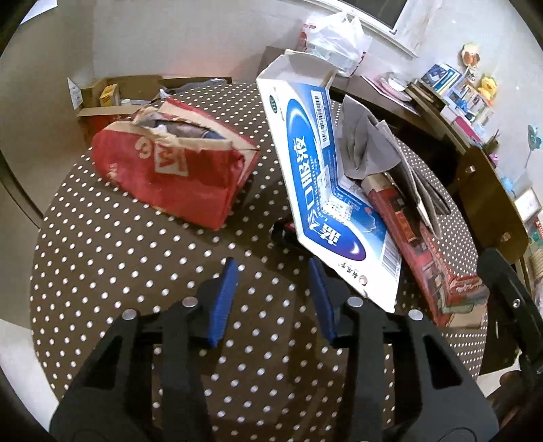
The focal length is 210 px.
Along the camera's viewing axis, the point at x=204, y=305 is 7.7cm out.
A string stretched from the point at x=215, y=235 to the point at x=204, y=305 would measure 6.6cm.
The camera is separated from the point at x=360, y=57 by 67.5cm.
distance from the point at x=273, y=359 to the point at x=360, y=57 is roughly 101.4cm
